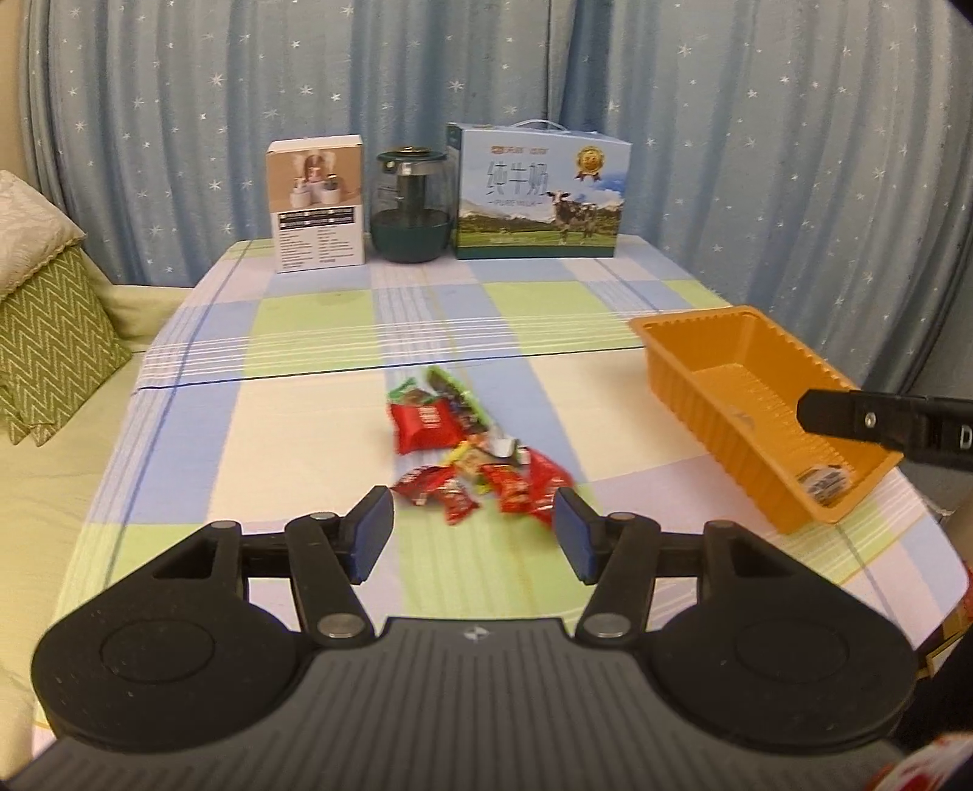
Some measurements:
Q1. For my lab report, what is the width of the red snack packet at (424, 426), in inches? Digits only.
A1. 1.4

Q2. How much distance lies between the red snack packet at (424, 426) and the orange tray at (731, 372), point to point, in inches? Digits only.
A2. 14.7

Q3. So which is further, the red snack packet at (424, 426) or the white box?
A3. white box

